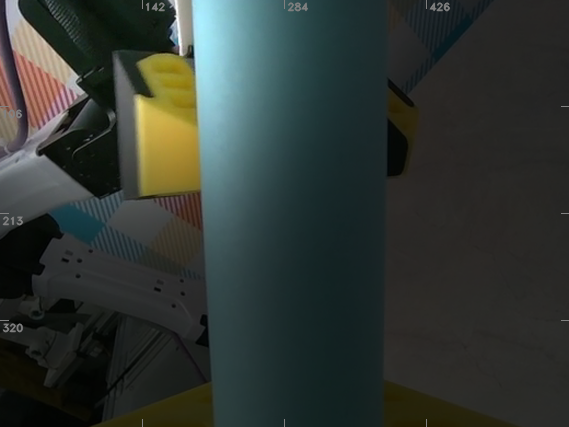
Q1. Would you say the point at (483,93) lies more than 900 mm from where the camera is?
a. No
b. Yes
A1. a

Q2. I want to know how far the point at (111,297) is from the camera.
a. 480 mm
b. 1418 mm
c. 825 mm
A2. a

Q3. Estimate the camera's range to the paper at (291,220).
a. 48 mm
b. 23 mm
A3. a

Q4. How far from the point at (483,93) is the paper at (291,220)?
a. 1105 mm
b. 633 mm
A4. b

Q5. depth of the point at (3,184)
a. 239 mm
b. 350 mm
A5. b

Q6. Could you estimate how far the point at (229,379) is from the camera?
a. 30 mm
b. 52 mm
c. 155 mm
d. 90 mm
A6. b

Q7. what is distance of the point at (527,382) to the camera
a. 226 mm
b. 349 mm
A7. b

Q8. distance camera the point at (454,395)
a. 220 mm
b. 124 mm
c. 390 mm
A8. c

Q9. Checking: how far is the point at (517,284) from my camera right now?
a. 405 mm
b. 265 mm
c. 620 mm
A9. a

